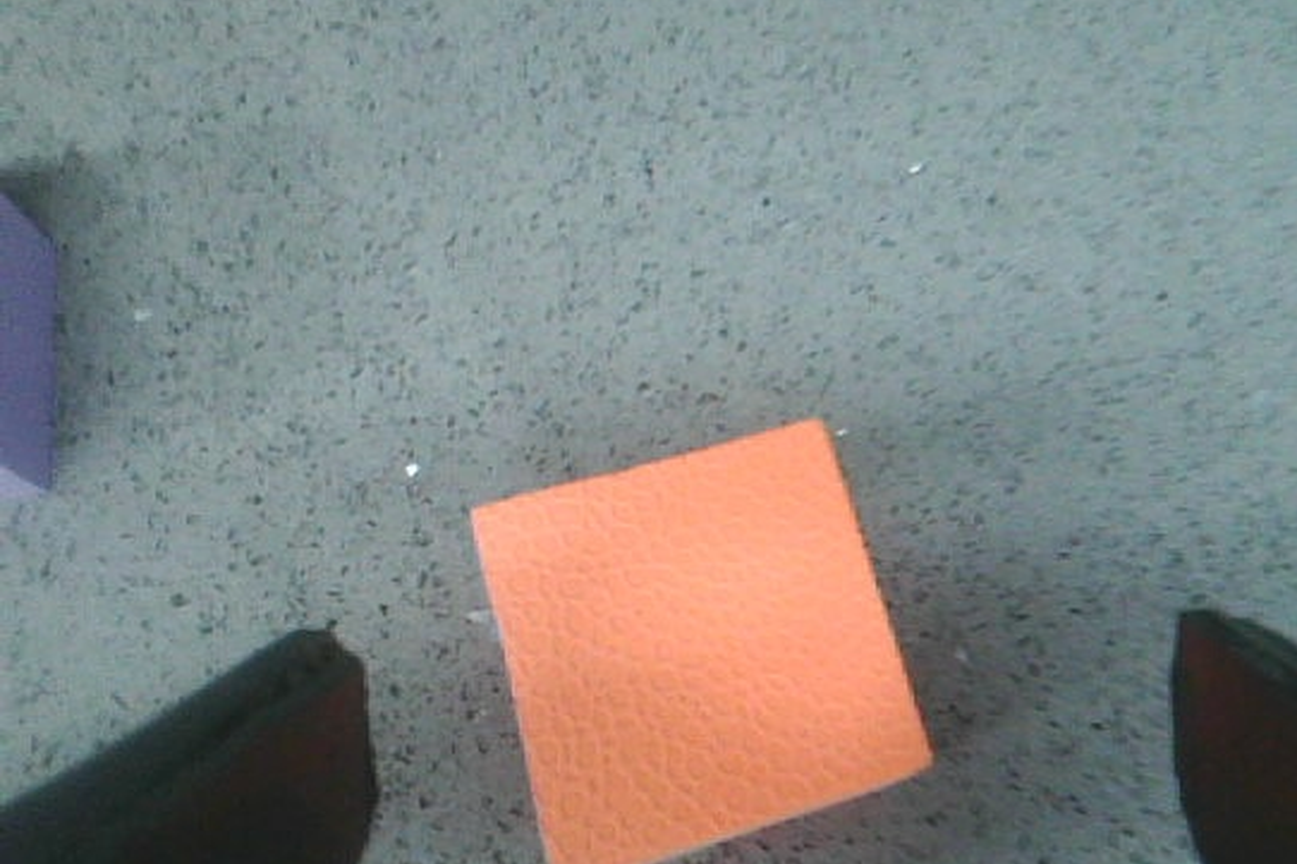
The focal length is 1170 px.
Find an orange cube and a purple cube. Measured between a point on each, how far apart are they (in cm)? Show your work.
Orange cube: pixel (697, 642), depth ≈ 18.5 cm
Purple cube: pixel (20, 379), depth ≈ 23.8 cm
Offset in the image plane ≈ 14.6 cm
Depth offset = 23.8 - 18.5 = 5.3 cm
Total distance = sqrt(offset in the image plane^2 + depth offset^2) = sqrt(14.6^2 + 5.3^2) = 15.5 cm
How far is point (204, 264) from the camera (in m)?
0.267
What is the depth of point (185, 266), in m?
0.266
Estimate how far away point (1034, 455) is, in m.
0.262
